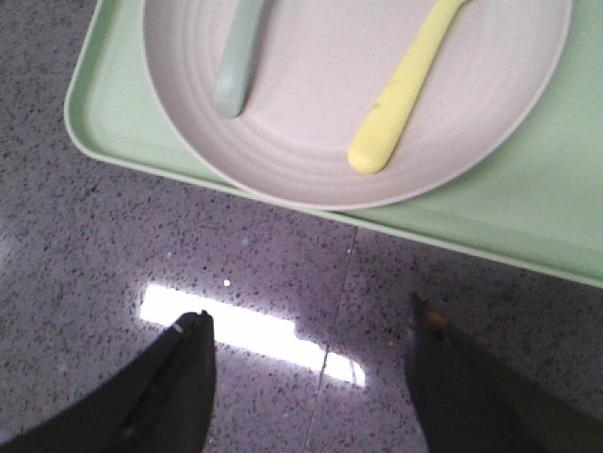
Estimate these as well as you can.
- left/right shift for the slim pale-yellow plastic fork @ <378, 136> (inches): 1.5 right
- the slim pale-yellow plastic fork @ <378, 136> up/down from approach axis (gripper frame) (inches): 0.9 up
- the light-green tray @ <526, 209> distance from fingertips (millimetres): 176
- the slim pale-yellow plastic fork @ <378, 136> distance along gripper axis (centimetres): 15.4
